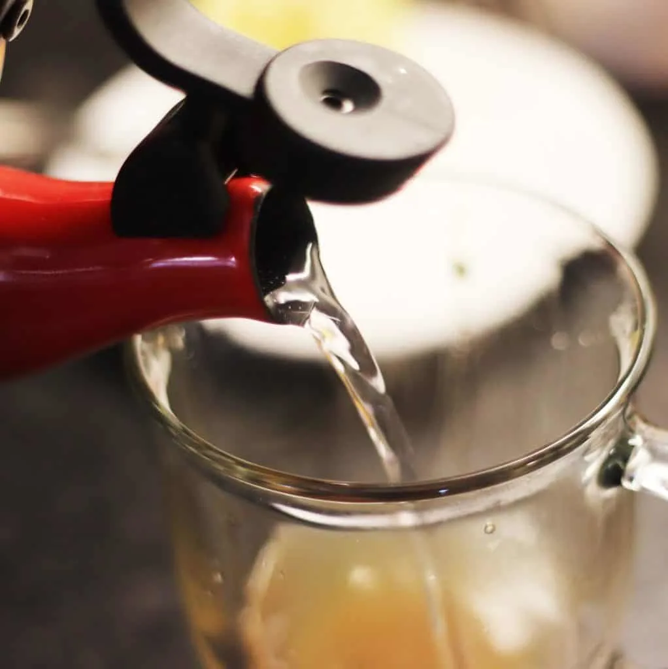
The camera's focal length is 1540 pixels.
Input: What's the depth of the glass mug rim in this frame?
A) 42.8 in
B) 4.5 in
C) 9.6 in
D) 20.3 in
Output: C)
